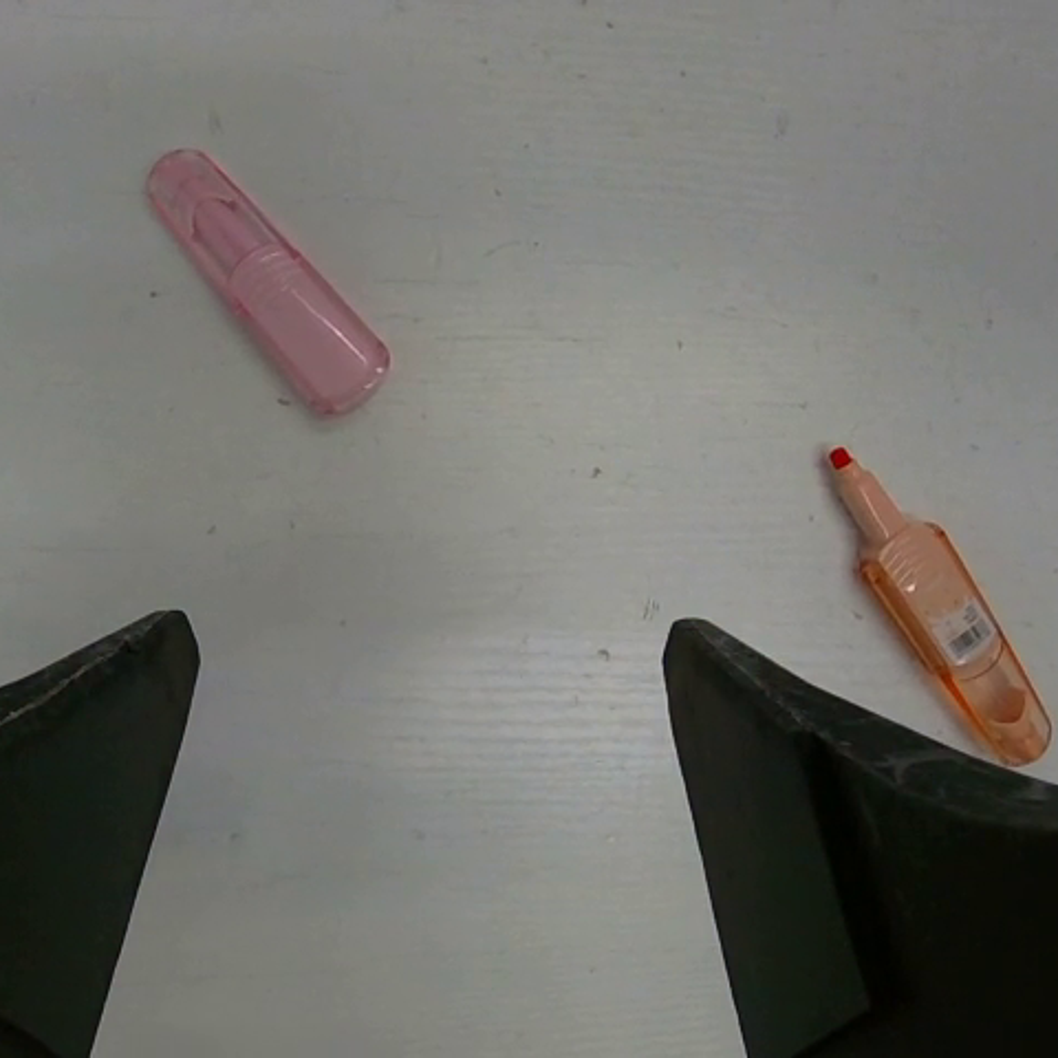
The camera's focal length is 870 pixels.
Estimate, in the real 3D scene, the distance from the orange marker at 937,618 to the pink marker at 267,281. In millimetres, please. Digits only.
219

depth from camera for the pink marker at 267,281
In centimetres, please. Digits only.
24

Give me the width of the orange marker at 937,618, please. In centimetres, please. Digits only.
3

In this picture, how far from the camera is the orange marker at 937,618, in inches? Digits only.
10

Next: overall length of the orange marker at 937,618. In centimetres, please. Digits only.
12

